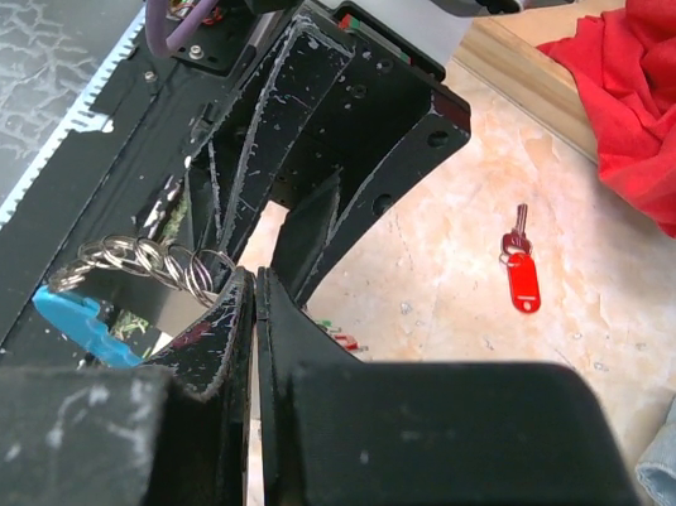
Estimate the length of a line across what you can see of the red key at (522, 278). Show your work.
Physical size ~ 4.9 cm
Opposite edges: (519, 252), (528, 313)
Size in pixels = sqrt((528 - 519)**2 + (313 - 252)**2) = 62 px
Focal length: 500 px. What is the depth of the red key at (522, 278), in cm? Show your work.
Depth = focal length * physical size / size in pixels = 500 * 4.9 / 62 = 39.5 cm
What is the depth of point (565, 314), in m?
0.376
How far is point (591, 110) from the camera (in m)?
0.403
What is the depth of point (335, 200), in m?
0.201
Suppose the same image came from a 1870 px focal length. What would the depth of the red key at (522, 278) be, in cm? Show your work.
Depth = focal length * physical size / size in pixels = 1870 * 4.9 / 62 = 147.8 cm
